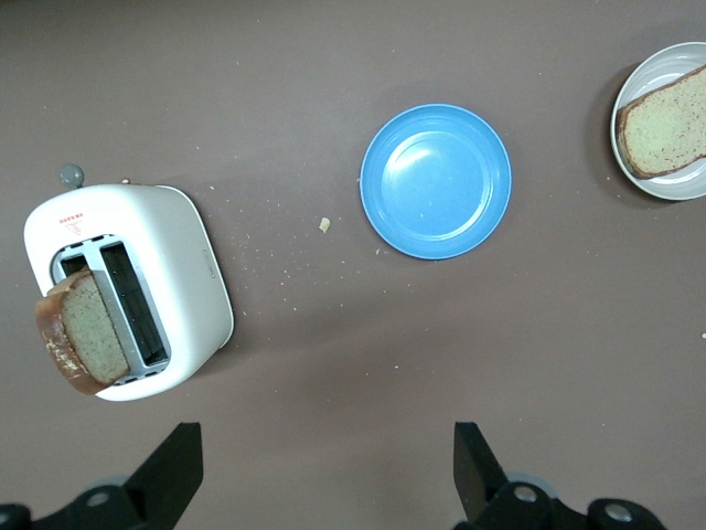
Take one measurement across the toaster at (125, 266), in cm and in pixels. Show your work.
Actual span ≈ 21.6 cm
Edges: (95, 185), (170, 388)
Span in the image = √((170 - 95)² + (388 - 185)²) = 216 px
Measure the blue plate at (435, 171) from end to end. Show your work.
Actual span ≈ 19.8 cm
Edges: (381, 236), (490, 126)
Span in the image = √((490 - 381)² + (236 - 126)²) = 155 px
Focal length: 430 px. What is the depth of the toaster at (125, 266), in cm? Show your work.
Depth = focal length × actual span / span in the image = 430 × 21.6 / 216 = 43.0 cm
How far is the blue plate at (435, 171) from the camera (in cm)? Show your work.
Depth = focal length × actual span / span in the image = 430 × 19.8 / 155 = 54.9 cm
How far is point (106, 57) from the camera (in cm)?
54.3
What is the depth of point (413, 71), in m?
0.56
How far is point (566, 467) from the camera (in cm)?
64.2
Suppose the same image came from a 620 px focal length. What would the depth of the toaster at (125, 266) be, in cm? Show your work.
Depth = focal length × actual span / span in the image = 620 × 21.6 / 216 = 62.0 cm
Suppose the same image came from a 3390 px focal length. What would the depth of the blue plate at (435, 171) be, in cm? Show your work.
Depth = focal length × actual span / span in the image = 3390 × 19.8 / 155 = 433.0 cm
